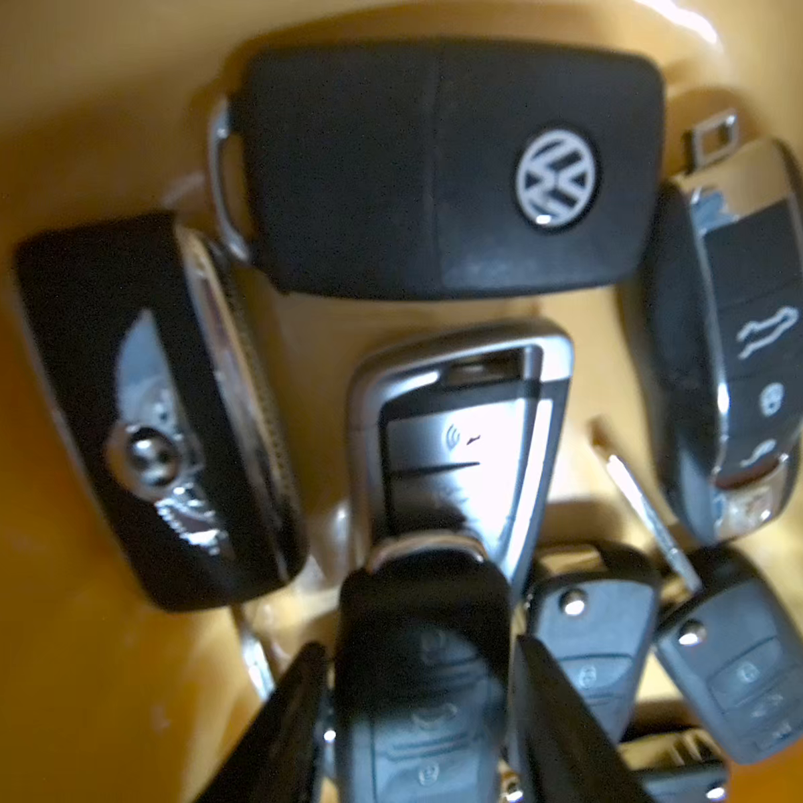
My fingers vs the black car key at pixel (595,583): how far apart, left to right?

Right 4.2 cm

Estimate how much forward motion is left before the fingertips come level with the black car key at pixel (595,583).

Roughly 1.2 cm

